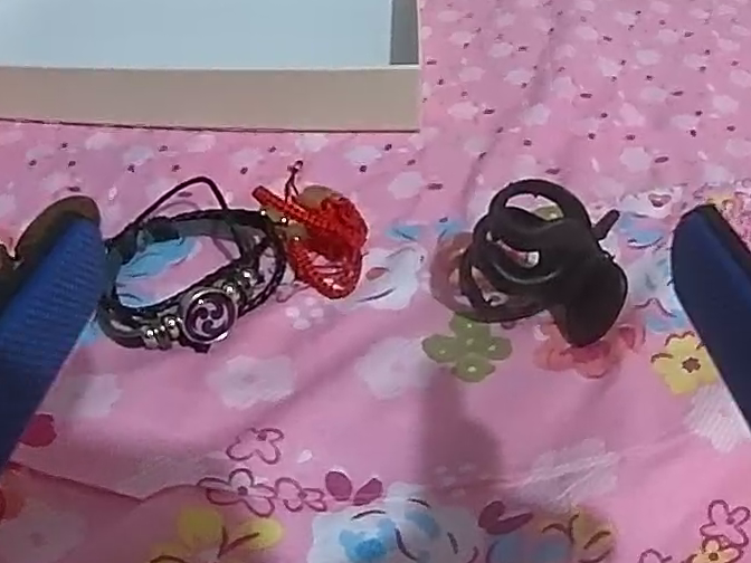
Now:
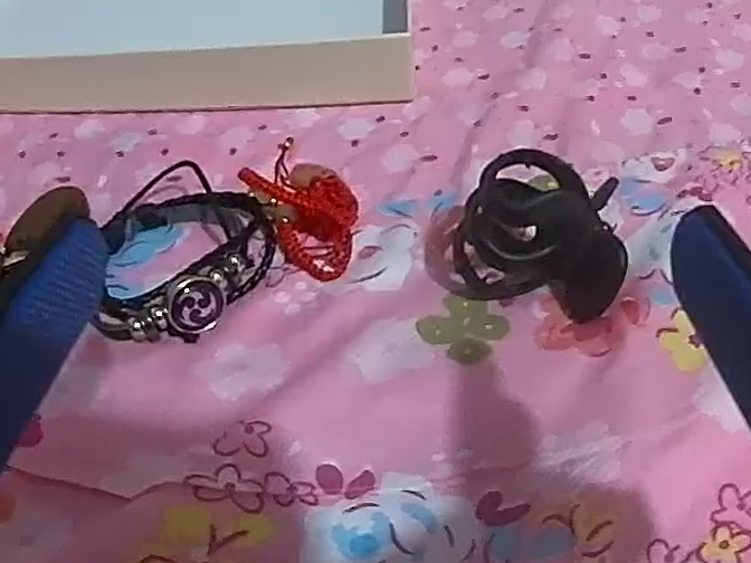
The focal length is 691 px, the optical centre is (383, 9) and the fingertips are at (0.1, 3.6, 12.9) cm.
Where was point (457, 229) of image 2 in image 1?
[463, 254]
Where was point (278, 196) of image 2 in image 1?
[291, 214]
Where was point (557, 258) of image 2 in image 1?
[559, 283]
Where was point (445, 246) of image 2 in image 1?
[450, 270]
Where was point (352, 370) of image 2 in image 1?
[360, 384]
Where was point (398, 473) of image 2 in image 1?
[404, 482]
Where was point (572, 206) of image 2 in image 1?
[576, 234]
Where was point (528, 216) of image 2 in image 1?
[533, 242]
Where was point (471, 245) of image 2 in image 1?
[477, 268]
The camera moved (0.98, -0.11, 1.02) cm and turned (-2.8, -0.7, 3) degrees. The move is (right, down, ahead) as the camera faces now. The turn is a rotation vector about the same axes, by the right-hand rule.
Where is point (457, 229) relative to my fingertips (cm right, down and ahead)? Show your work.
In image 1: (463, 254)
Lens distortion: small
Without the rotation = (463, 254) rotated by (2.8, 0.7, -3) degrees = (482, 212)
Parallax in x = 482 - 457 = 25 px
Pixels from centre = 482 - 383 = 99 px
Depth = (focal length * move right - pixels from centre * move ahead) / parallax = (691 * 0.98 - 99 * 1.02) / 25 = (677.18 - 100.98) / 25 = 576.2 / 25 = 23.0 cm
Right of the camera: about 2.6 cm
Down from the camera: about 7.6 cm
From the fingertips = (right, down, depth) - fingertips = (2.6, 7.6, 23.0) - (0.1, 3.6, 12.9) = (2.5, 4.0, 10.1) cm
Would closing now pinch that exact spot? no
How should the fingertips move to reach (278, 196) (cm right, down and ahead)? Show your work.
In image 1: (291, 214)
Lens distortion: small
Without the rotation = (291, 214) rotated by (2.8, 0.7, -3) degrees = (311, 182)
Parallax in x = 311 - 278 = 33 px
Pixels from centre = 311 - 383 = -72 px
Depth = (focal length * move right - pixels from centre * move ahead) / parallax = (691 * 0.98 - (-72) * 1.02) / 33 = (677.18 - (-73.44)) / 33 = 750.62 / 33 = 22.7 cm
Right of the camera: about -3.6 cm
Down from the camera: about 6.3 cm
From the fingertips = (right, down, depth) - fingertips = (-3.6, 6.3, 22.7) - (0.1, 3.6, 12.9) = (-3.7, 2.7, 9.8) cm
Would closing now pinch that exact spot? no
